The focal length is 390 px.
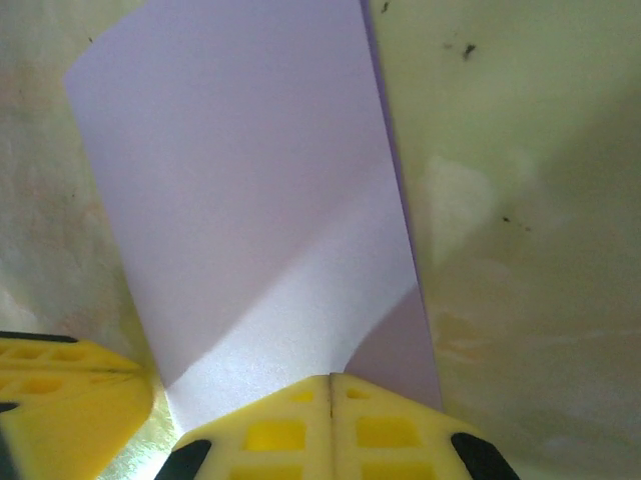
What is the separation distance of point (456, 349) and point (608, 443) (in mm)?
28

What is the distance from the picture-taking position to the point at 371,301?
0.083m

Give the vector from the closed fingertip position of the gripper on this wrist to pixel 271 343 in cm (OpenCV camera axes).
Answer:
(-1.5, -0.9, 1.0)

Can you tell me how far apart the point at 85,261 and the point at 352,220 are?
11.7cm

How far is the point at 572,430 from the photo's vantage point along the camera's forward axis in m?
0.067

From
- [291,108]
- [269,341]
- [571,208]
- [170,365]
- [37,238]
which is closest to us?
[571,208]

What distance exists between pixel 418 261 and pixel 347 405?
3.1 centimetres

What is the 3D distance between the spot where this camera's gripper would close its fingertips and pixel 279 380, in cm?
1.8

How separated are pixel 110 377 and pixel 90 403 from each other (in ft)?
0.042

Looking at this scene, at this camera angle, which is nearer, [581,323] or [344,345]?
[581,323]

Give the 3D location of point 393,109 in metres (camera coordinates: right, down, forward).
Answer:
(0.013, -0.024, 0.071)

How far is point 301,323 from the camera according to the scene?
0.312ft

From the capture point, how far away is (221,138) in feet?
0.311

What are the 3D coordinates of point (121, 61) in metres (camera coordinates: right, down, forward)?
(-0.056, -0.050, 0.108)

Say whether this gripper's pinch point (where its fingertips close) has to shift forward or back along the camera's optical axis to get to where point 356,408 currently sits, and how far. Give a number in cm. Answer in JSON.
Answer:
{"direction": "back", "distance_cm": 2.0}

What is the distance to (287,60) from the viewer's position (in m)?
0.080

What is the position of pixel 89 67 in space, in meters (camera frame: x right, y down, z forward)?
(-0.071, -0.052, 0.116)

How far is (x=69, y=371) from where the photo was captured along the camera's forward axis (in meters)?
0.123

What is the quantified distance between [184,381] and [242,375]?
0.030 metres

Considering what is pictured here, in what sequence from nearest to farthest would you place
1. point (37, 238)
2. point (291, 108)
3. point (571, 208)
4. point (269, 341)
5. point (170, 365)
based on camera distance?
point (571, 208), point (291, 108), point (269, 341), point (170, 365), point (37, 238)

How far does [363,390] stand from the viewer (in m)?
0.081

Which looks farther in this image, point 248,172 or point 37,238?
point 37,238

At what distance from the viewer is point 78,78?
121 millimetres

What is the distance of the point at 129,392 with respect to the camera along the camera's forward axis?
0.124 meters

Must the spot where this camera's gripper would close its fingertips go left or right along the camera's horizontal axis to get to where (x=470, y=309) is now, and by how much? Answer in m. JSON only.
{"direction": "right", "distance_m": 0.026}

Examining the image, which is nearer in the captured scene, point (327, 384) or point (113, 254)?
point (327, 384)

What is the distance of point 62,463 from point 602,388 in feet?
0.423
